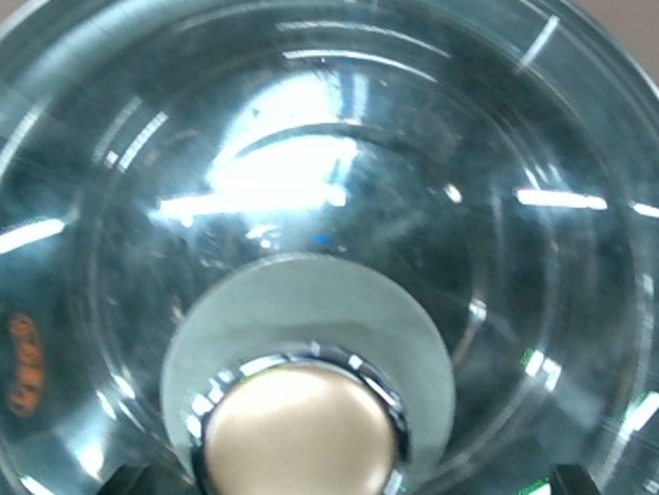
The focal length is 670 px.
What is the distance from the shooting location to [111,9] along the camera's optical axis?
188 millimetres

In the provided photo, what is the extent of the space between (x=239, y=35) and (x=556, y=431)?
0.558 feet

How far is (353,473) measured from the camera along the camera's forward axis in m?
0.133

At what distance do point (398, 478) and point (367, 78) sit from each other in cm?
13.6

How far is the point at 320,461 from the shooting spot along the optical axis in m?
0.133

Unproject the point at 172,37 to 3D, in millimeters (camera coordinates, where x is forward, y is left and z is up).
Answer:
(201, 46, 62)

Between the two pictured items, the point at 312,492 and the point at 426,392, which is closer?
the point at 312,492

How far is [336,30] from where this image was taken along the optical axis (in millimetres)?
208

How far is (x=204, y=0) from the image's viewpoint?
0.193 metres

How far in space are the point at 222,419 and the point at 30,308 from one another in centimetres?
11.9

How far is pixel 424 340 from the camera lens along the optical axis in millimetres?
156

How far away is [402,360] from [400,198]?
107 mm

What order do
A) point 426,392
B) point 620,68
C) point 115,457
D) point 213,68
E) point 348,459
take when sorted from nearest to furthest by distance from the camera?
1. point 348,459
2. point 426,392
3. point 620,68
4. point 213,68
5. point 115,457

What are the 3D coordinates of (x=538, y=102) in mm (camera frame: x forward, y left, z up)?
(209, -67, 47)

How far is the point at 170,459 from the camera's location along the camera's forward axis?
23.8cm

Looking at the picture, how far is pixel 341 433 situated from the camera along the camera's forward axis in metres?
0.132

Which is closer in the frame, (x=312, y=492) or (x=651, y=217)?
(x=312, y=492)

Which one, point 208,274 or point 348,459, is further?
point 208,274

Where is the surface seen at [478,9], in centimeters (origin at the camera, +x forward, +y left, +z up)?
(19.2, -4.4, 7.0)

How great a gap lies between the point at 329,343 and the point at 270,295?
17 millimetres

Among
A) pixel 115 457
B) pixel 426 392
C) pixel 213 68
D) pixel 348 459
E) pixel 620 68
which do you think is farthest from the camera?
pixel 115 457

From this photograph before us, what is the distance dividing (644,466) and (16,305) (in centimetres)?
20.7

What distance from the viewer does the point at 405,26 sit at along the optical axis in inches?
8.03
